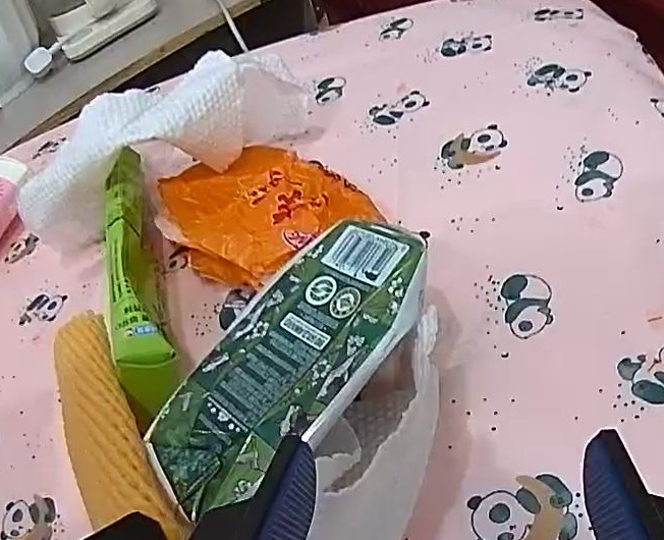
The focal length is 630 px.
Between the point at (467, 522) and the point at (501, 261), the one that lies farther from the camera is the point at (501, 261).
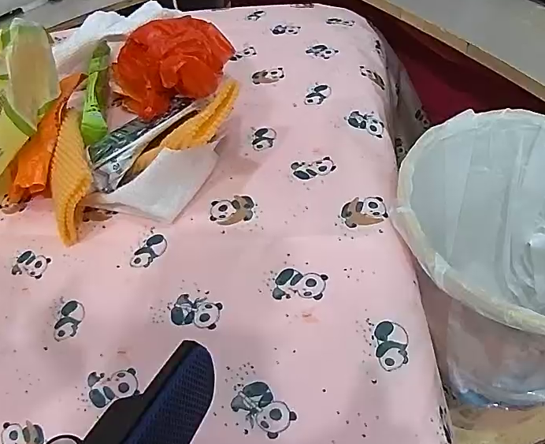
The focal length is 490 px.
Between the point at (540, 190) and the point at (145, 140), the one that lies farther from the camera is the point at (540, 190).
